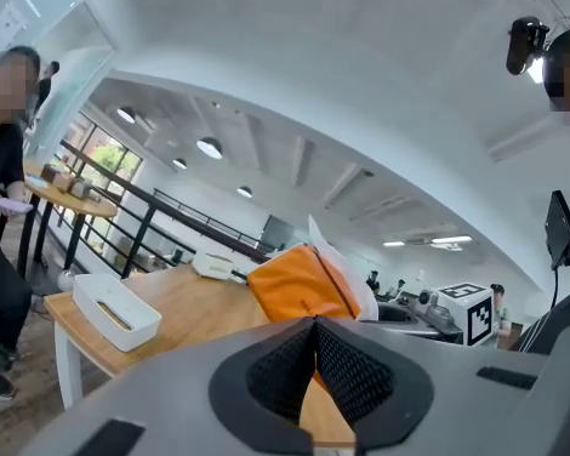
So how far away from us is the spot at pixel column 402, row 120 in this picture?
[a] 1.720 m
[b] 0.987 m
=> [a] 1.720 m
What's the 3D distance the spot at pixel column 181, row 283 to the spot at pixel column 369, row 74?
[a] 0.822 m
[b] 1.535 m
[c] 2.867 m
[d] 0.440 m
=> [c] 2.867 m
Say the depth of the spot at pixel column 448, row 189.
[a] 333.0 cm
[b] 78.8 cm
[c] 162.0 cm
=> [c] 162.0 cm
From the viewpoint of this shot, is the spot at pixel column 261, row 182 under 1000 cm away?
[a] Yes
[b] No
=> [a] Yes
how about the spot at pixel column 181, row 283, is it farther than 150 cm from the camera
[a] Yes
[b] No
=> [b] No
